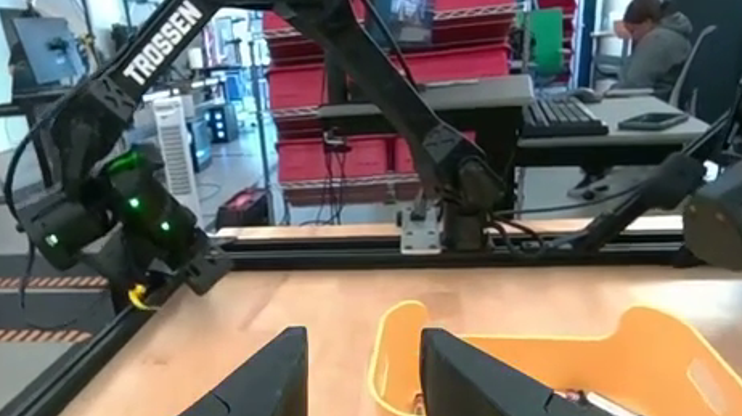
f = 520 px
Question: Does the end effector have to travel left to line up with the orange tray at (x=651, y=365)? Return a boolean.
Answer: False

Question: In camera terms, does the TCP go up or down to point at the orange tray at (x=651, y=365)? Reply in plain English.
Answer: Down, in the image.

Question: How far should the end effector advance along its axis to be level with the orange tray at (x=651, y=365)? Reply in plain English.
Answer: Around 0.222 metres forward.

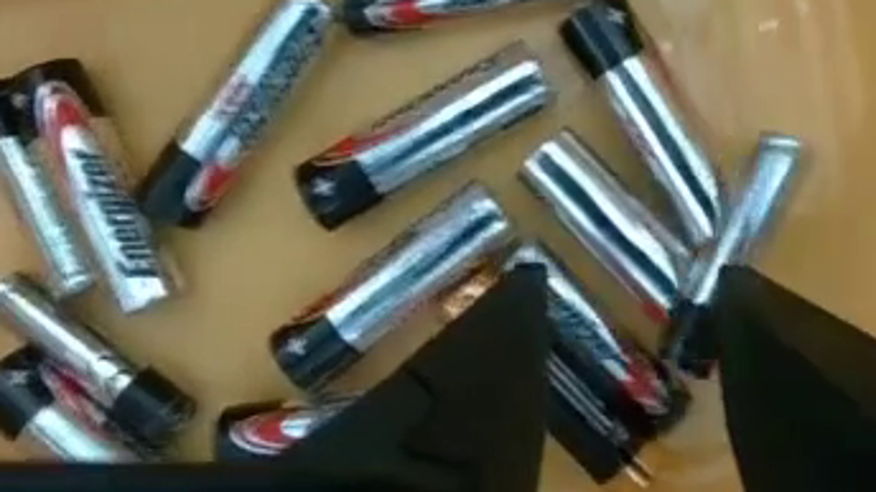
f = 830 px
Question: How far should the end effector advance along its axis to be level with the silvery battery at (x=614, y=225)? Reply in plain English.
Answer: Around 0.037 metres forward.

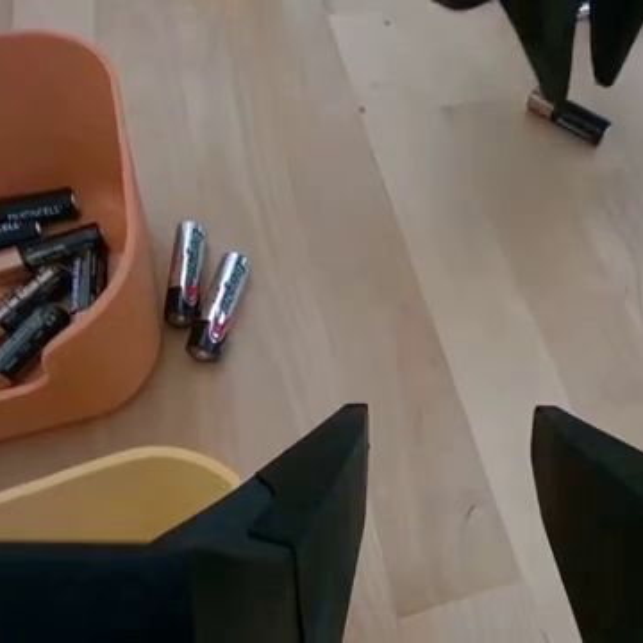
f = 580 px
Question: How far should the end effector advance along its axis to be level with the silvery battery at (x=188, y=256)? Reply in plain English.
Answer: Around 0.153 metres forward.

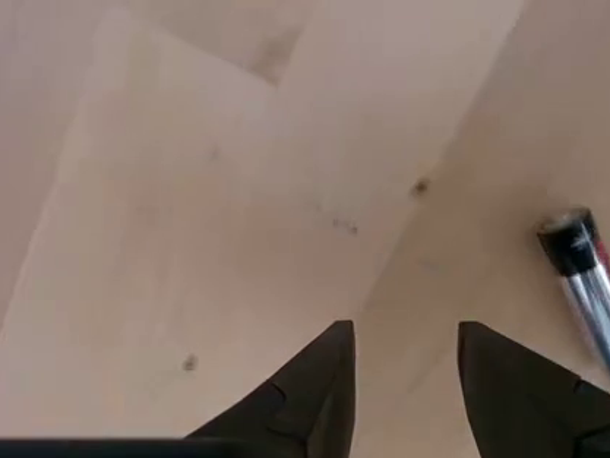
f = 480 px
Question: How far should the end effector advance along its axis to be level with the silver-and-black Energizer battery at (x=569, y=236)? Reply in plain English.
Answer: Around 0.018 metres forward.

